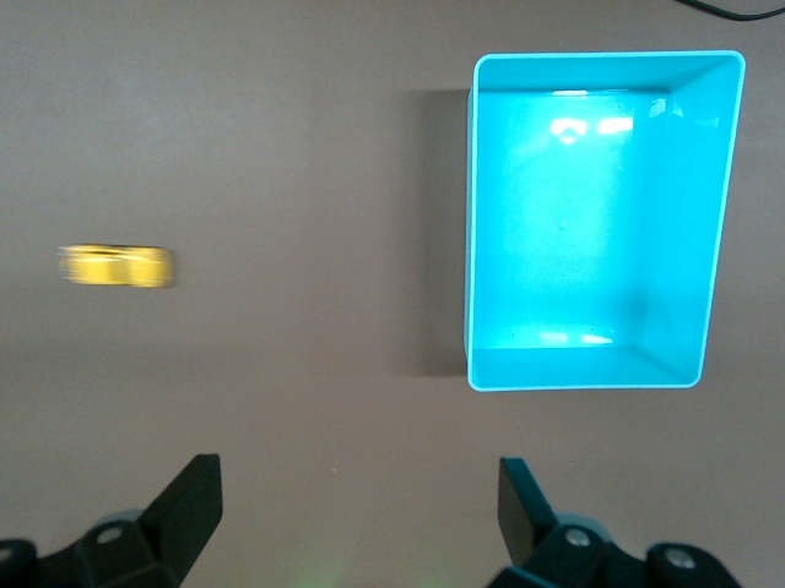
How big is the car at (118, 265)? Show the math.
Actual span ≈ 13.8 cm
Edges: (59, 262), (174, 268)
Span in the image = sqrt((174 - 59)^2 + (268 - 262)^2) = 115 px
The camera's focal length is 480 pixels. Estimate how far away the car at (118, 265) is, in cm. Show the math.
Depth = focal length * actual span / span in the image = 480 * 13.8 / 115 = 57.6 cm
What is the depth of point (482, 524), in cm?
64.1
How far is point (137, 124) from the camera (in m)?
0.524
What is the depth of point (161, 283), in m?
0.564
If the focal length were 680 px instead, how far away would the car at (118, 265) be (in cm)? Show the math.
Depth = focal length * actual span / span in the image = 680 * 13.8 / 115 = 81.6 cm
